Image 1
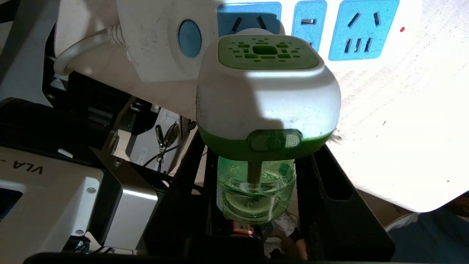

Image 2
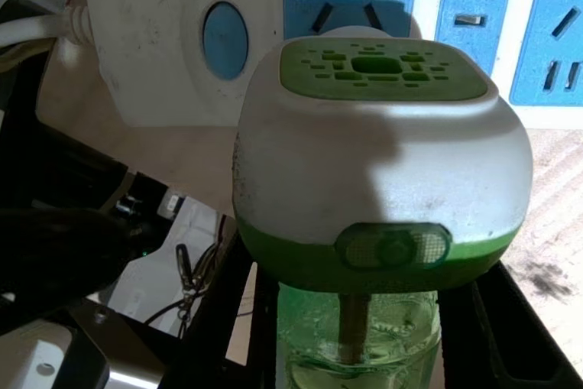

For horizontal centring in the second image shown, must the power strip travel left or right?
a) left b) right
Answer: a)
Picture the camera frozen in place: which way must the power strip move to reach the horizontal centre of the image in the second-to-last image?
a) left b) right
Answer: a)
